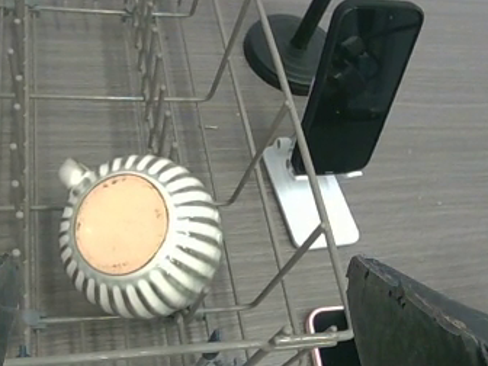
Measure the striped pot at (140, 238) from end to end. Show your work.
Physical span: about 9.5 cm
Edge pixels: (140, 156), (140, 317)
Span in pixels = 317 - 156 = 161 px
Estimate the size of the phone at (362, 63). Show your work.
Physical span: about 14.9 cm
Edge pixels: (326, 173), (383, 0)
Span in pixels = sqrt((383 - 326)^2 + (173 - 0)^2) = 182 px
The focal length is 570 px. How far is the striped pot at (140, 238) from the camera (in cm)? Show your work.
Depth = focal length * physical span / span in pixels = 570 * 9.5 / 161 = 33.6 cm
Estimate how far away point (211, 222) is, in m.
0.338
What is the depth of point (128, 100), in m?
0.539
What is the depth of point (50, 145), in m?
0.493
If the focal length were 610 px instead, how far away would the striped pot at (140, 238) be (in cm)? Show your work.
Depth = focal length * physical span / span in pixels = 610 * 9.5 / 161 = 36.0 cm
